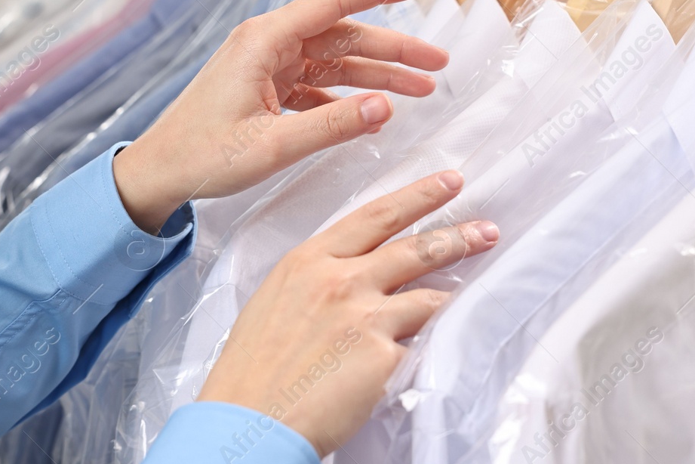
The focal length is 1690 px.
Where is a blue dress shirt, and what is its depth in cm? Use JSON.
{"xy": [58, 96], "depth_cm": 132.5}
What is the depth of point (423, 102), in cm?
104.7
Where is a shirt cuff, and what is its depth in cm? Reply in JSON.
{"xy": [121, 239], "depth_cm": 103.2}
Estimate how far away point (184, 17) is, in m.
1.322
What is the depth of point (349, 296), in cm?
89.5
